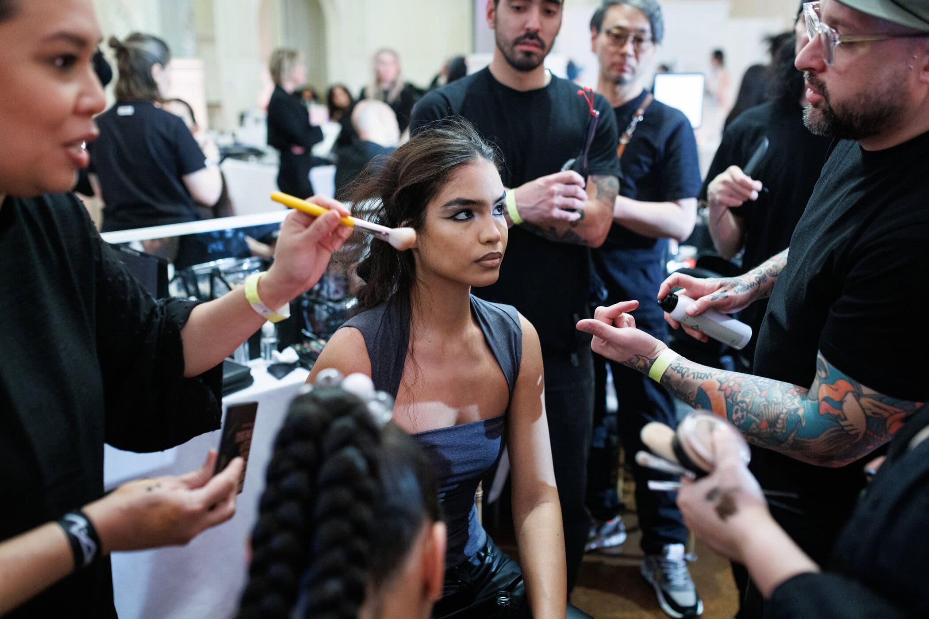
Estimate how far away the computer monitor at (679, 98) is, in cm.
365.2
